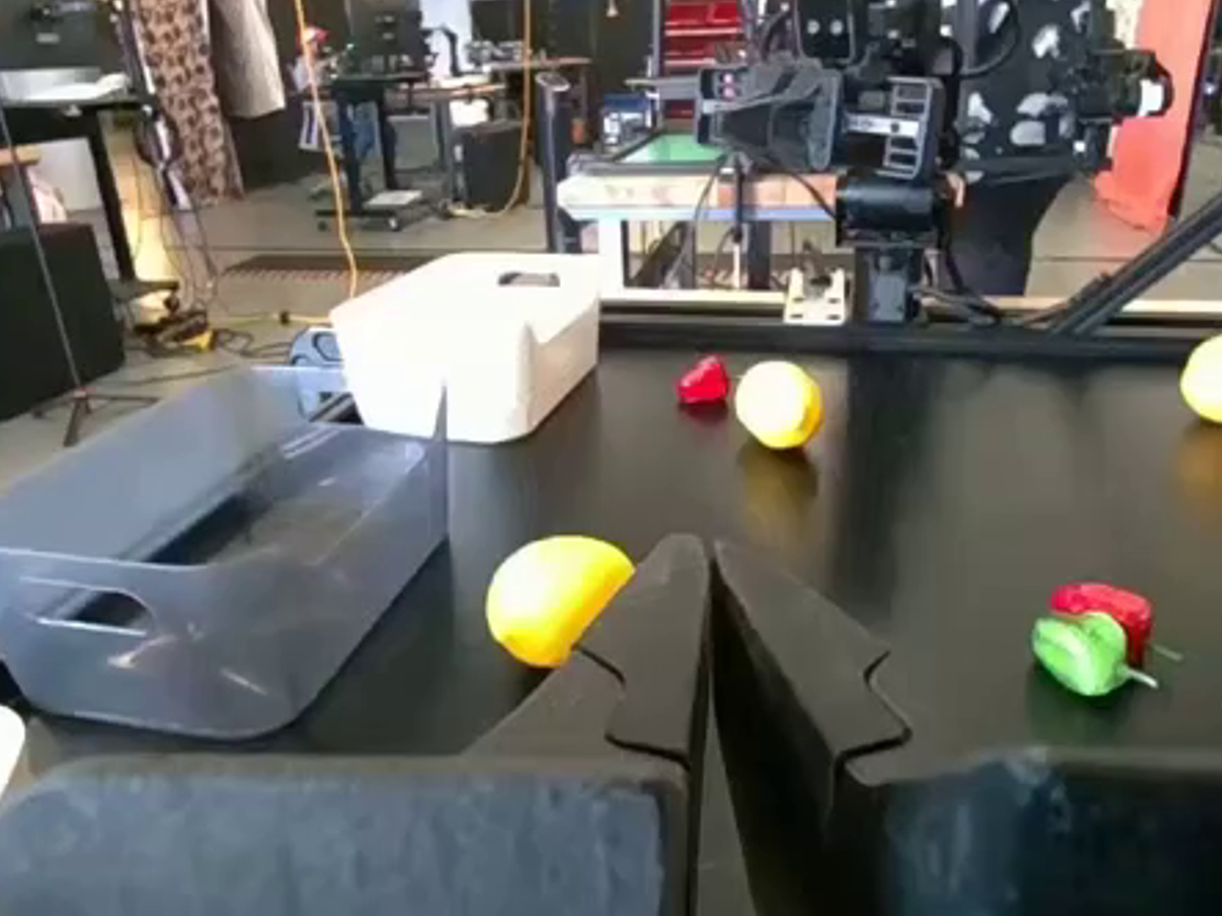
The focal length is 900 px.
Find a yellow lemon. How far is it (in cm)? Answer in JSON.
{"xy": [561, 575], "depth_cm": 34.4}
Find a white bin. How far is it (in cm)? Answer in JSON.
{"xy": [481, 326], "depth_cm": 54.3}
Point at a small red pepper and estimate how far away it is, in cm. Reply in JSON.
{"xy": [1088, 597], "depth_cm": 35.1}
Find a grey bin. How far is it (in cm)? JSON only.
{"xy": [235, 613], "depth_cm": 30.6}
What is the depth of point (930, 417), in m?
0.579
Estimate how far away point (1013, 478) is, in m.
0.497
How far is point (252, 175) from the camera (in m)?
4.991
